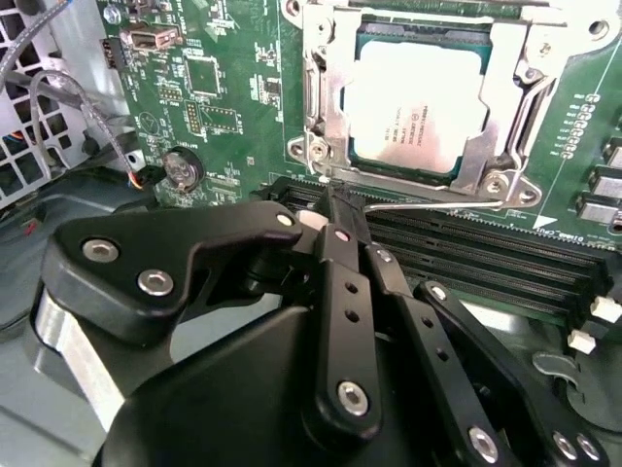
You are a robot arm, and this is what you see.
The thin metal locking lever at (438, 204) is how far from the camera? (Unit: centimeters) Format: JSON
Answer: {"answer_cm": 15.4}
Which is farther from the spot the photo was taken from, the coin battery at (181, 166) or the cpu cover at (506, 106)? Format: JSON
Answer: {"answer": "coin battery"}
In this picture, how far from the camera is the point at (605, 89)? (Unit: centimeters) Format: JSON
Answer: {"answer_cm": 11.4}
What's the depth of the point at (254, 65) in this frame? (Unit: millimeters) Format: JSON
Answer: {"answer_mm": 155}
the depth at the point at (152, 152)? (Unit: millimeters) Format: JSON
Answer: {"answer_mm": 211}
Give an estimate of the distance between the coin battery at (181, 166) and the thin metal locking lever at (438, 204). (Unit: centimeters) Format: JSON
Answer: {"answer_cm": 12.9}
